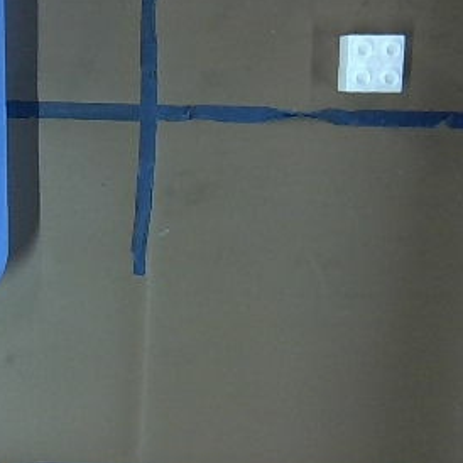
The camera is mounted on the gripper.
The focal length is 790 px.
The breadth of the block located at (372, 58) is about 3.5 centimetres.
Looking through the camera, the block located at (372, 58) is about 44.1 centimetres away.
